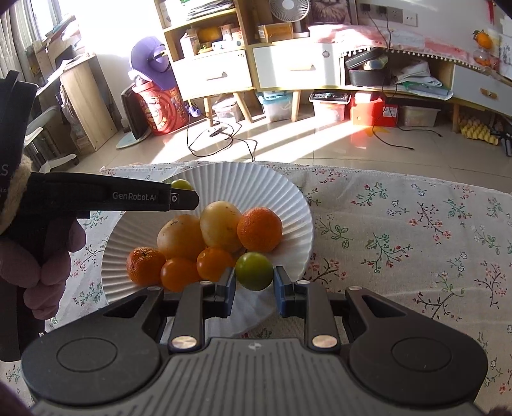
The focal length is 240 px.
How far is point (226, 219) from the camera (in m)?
0.21
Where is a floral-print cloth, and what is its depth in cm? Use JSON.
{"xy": [431, 244], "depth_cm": 19.5}
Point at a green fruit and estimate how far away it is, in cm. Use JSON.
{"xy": [253, 268], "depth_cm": 14.2}
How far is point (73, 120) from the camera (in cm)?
125.5
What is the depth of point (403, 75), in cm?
74.8
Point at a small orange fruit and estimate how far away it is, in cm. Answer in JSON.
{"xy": [260, 228], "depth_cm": 18.9}
